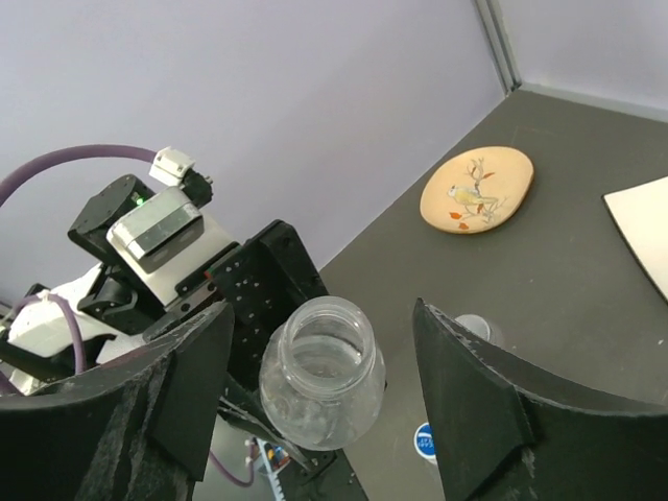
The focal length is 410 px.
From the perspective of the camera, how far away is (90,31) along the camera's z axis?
22.17 inches

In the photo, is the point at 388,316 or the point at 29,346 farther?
the point at 388,316

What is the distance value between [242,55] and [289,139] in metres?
0.161

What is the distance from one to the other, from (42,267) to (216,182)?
0.325 metres

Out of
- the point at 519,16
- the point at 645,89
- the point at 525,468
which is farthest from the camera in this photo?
the point at 519,16

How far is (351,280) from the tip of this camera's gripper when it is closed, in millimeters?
657

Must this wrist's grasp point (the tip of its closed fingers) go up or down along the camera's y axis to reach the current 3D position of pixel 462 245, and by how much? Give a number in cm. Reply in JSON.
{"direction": "up", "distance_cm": 3.4}

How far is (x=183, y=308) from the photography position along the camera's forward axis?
0.246 m

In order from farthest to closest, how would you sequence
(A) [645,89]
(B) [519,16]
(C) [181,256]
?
(B) [519,16]
(A) [645,89]
(C) [181,256]

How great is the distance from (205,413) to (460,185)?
2.420 ft

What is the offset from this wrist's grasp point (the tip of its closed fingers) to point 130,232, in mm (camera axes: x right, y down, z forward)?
(-101, -31, 60)

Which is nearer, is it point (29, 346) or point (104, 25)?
point (29, 346)

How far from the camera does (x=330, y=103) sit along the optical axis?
2.482ft

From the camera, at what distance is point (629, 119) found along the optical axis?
0.661 m

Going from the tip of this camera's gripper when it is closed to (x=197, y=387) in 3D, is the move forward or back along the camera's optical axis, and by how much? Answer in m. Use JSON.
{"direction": "back", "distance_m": 0.043}

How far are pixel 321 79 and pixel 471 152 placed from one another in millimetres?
316

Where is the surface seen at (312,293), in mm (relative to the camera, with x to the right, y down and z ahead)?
(-14, 26, 271)

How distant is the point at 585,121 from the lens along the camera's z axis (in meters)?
0.708

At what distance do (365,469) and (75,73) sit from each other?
2.290 ft

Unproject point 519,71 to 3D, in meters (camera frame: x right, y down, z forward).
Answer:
(0.397, -0.391, 0.867)

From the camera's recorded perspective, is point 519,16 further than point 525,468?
Yes

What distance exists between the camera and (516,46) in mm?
823

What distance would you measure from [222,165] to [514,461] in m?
0.723

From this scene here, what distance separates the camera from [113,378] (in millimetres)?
79

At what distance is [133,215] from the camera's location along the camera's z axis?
21.1 centimetres

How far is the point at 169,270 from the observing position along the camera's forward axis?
24.3 centimetres

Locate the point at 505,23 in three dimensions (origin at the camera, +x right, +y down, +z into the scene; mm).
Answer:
(338, -454, 797)
